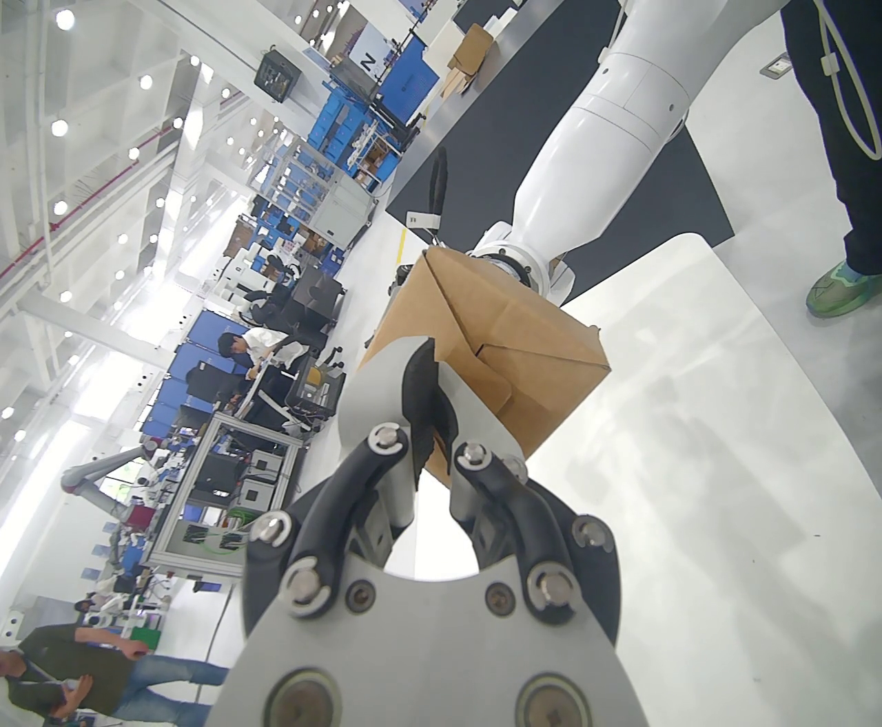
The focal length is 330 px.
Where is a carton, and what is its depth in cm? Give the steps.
Pixel: (497, 332)
Endpoints: (398, 294), (580, 403)
Size in the image = √((580 − 398)² + (403 − 294)²) = 212 px
Real size ≈ 8.5 cm
Distance = focal length × real size / size in the image = 330 × 8.5 / 212 = 13.2 cm
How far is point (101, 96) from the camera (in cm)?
373.8
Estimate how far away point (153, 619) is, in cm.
410.8
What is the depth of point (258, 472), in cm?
287.2
